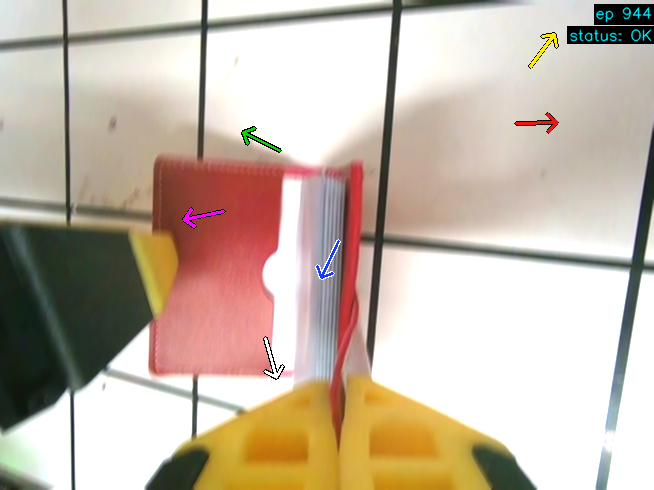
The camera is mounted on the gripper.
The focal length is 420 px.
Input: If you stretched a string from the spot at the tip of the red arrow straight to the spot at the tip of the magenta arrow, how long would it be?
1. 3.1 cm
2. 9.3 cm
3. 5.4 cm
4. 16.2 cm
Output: 4.
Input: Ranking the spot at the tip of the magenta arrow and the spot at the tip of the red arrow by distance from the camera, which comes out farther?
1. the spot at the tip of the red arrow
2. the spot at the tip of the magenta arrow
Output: 2.
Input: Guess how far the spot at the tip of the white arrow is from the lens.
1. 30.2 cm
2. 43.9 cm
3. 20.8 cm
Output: 3.
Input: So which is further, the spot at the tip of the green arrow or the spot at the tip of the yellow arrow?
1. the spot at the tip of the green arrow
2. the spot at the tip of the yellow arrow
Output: 1.
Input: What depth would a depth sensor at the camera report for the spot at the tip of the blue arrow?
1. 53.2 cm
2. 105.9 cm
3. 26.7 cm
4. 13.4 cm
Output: 4.
